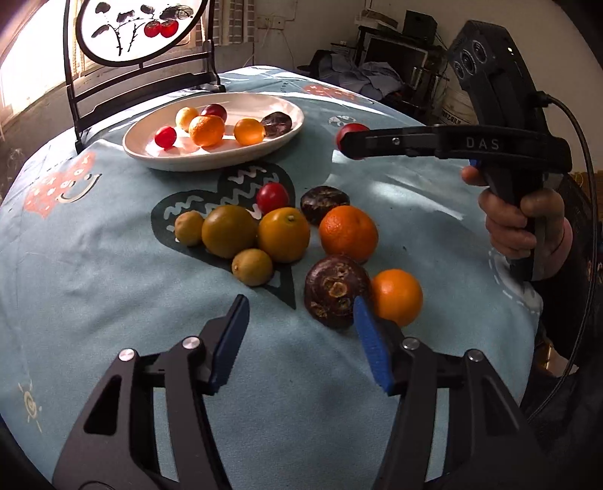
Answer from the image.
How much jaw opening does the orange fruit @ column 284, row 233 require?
Approx. 0.035m.
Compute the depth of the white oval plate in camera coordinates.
Approx. 0.237m.
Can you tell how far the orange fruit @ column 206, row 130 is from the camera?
Approx. 0.228m.
